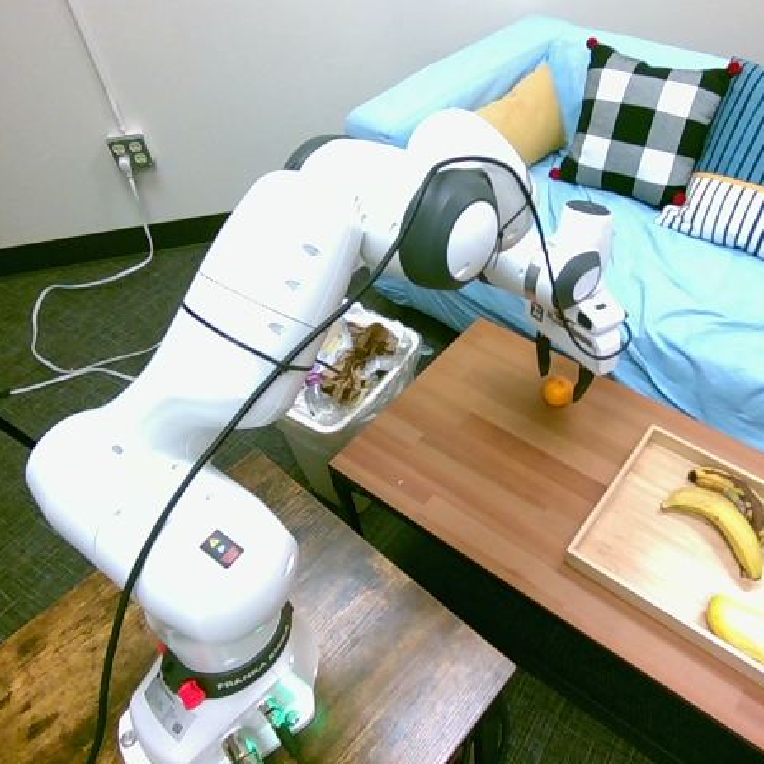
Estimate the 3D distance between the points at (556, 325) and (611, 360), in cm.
11.5
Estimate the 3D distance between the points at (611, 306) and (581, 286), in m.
0.123
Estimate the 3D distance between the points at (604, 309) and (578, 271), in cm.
13.3
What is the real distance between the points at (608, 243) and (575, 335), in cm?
16.8
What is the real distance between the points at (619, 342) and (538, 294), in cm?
18.7
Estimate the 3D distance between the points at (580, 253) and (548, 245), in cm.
4.6
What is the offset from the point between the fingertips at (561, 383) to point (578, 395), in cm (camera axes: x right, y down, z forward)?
2.3, 1.9, -4.1
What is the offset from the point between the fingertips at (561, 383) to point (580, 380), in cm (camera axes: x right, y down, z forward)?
2.1, -0.7, -6.7
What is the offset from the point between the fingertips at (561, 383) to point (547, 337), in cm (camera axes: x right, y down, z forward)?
-3.0, -8.2, -3.0
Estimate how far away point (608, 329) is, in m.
1.024
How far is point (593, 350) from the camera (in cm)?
105.6
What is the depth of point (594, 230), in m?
0.951
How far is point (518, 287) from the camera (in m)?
0.956
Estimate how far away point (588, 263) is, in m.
0.931
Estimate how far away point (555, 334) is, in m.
1.127
